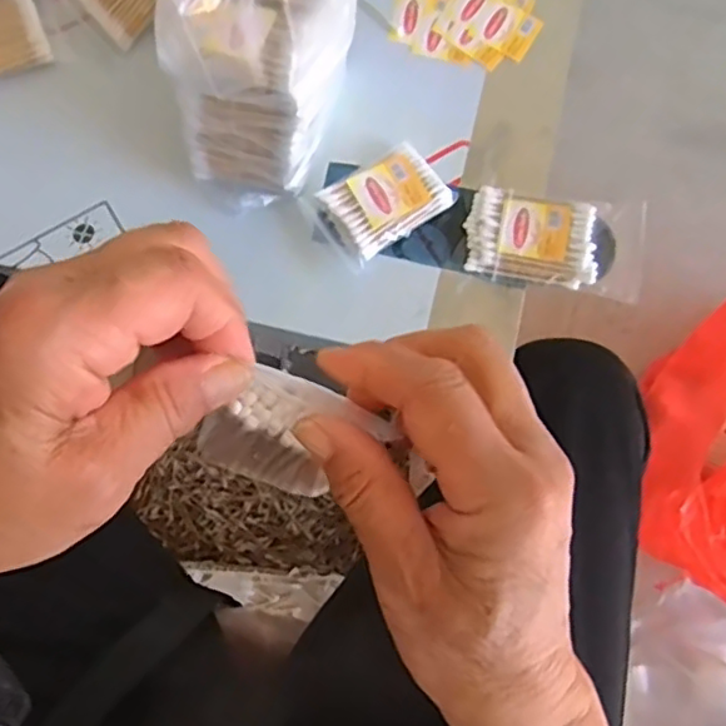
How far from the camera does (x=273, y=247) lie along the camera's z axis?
0.49 metres

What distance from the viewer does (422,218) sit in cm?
46.8

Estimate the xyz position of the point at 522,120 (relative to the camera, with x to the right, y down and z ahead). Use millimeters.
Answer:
(111, -169, 501)

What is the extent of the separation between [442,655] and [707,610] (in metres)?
0.73

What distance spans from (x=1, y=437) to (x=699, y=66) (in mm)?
1086

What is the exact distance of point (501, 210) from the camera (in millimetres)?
472

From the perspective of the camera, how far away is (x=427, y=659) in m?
0.21

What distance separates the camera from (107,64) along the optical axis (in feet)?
1.66

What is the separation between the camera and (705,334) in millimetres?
832

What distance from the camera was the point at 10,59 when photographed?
1.630 ft

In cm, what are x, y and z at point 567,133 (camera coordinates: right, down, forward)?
(27.7, -31.0, 97.1)

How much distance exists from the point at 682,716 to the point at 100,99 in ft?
2.64

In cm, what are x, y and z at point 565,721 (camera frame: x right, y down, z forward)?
(6.0, 10.7, 21.4)

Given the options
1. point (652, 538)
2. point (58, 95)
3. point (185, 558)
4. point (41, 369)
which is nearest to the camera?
point (41, 369)

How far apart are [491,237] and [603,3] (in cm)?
71.9

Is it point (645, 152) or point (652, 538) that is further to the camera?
point (645, 152)

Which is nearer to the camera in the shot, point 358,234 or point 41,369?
point 41,369

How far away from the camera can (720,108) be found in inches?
39.24

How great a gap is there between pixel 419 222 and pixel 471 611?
31.5 cm

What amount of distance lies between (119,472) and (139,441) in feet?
0.04

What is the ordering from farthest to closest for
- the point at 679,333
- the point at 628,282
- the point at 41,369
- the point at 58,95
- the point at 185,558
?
the point at 679,333
the point at 185,558
the point at 58,95
the point at 628,282
the point at 41,369

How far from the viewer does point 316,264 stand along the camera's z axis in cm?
48.8

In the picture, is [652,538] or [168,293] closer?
[168,293]
